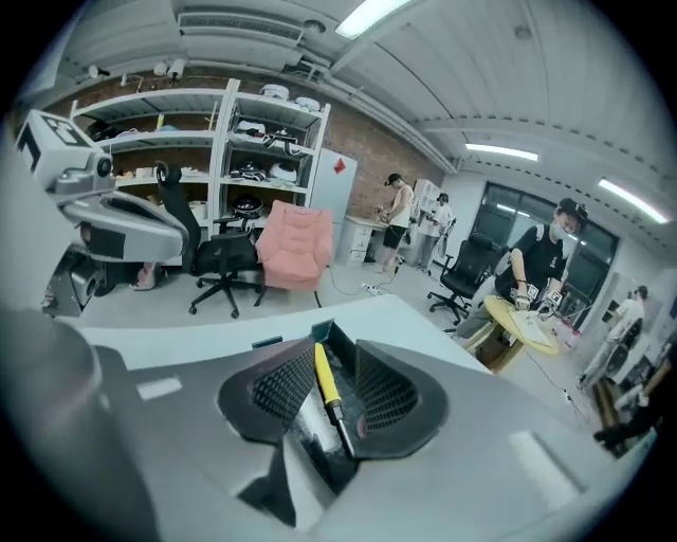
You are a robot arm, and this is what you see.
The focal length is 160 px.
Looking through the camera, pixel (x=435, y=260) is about 3.96 m away.
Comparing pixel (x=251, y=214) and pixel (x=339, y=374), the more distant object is pixel (x=251, y=214).
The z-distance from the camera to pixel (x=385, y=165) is 2.71 m.
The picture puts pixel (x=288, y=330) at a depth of 0.27 m.
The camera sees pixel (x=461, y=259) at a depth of 1.98 m.
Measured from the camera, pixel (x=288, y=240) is 1.60 m away.
